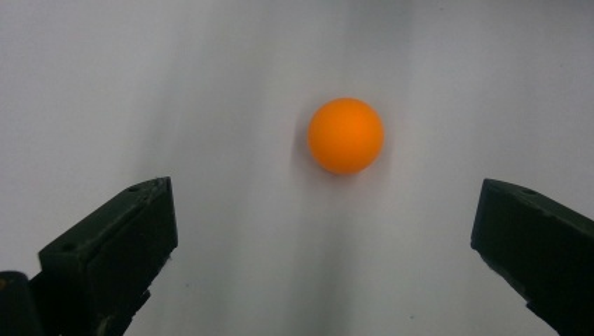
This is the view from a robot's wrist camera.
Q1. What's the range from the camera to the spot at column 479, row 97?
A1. About 7.2 inches

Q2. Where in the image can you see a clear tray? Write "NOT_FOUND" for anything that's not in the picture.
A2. NOT_FOUND

